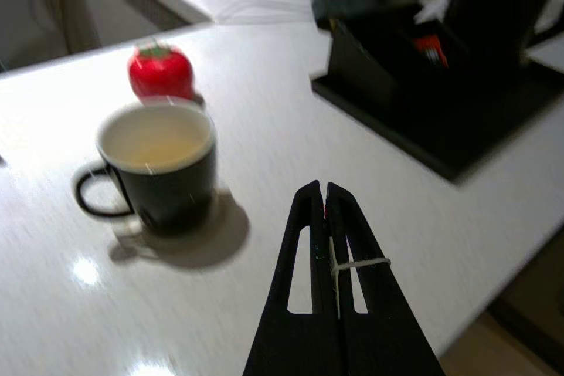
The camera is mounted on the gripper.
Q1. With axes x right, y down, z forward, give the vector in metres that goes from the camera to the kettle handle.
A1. [0.382, -0.276, 0.541]

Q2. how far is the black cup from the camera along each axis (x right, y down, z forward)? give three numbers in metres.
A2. [-0.101, -0.026, 0.296]

